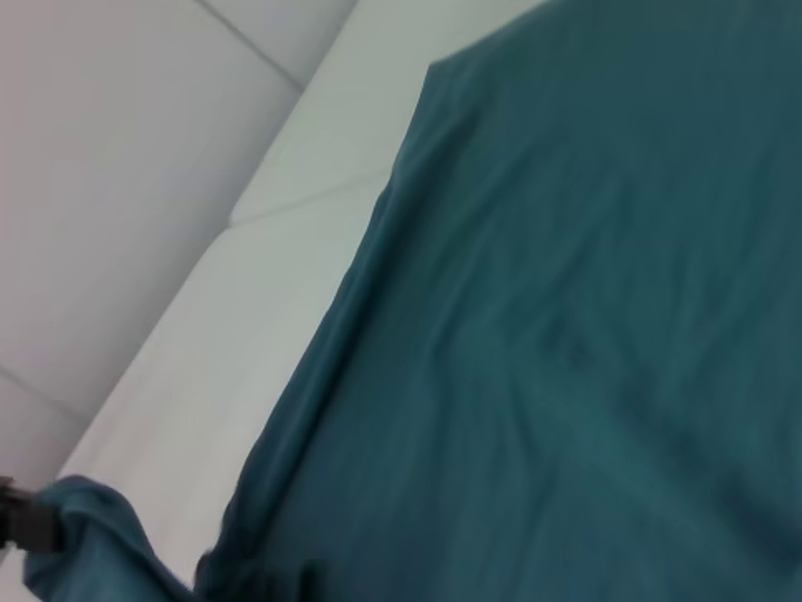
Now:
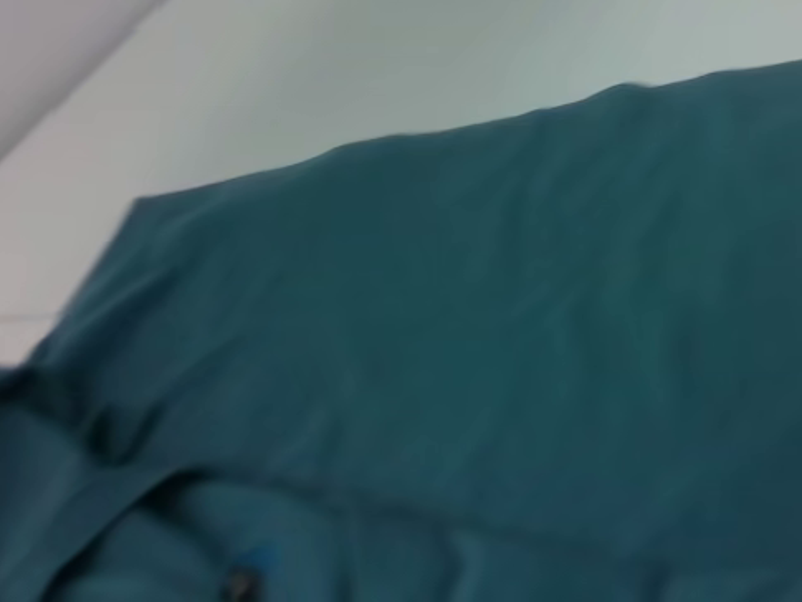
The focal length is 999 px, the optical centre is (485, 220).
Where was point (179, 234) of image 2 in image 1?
[470, 77]
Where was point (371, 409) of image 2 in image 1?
[658, 158]
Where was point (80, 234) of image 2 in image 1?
[390, 105]
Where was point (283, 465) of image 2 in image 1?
[595, 217]
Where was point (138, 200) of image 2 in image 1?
[432, 66]
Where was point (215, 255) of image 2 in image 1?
[503, 85]
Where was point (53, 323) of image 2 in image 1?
[388, 174]
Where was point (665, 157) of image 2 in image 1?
out of view
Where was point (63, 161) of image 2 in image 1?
[362, 56]
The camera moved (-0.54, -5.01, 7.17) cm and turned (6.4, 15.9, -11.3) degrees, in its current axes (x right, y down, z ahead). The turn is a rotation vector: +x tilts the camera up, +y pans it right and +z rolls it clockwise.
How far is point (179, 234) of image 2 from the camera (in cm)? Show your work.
Same point in image 1: (470, 77)
Lens distortion: small
Corrected for the turn = (470, 77) rotated by (-6.4, -15.9, 11.3) degrees = (206, 158)
Disparity in y = 158 - 234 = -76 px
Pixels from centre = 158 - 220 = -62 px
Depth = (focal length * move down - pixels from centre * move ahead) / disparity = (999 * (-5.01) - (-62) * 7.17) / (-76) = (-5004.99 - (-444.54)) / (-76) = -4560.45 / (-76) = 60.0 cm
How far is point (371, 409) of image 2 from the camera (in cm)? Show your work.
Same point in image 1: (658, 158)
Lens distortion: small
Corrected for the turn = (658, 158) rotated by (-6.4, -15.9, 11.3) degrees = (378, 277)
Disparity in y = 277 - 409 = -132 px
Pixels from centre = 277 - 220 = 57 px
Depth = (focal length * move down - pixels from centre * move ahead) / disparity = (999 * (-5.01) - 57 * 7.17) / (-132) = (-5004.99 - 408.69) / (-132) = -5413.68 / (-132) = 41.0 cm
